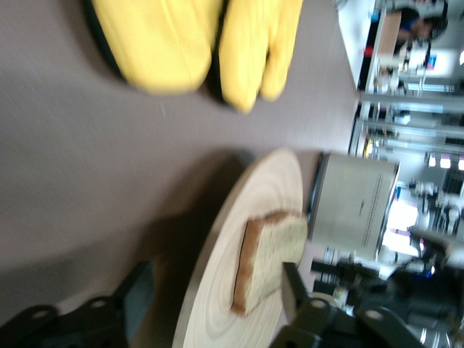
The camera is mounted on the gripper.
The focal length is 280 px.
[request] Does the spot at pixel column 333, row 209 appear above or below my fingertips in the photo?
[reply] Above
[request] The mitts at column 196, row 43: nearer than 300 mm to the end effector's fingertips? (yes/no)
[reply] Yes
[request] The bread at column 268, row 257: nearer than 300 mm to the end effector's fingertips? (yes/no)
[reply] Yes
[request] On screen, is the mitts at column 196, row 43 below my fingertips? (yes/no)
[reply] No
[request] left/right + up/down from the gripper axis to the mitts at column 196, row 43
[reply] Left by 13 mm / up by 143 mm
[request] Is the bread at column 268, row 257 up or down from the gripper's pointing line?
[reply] Down
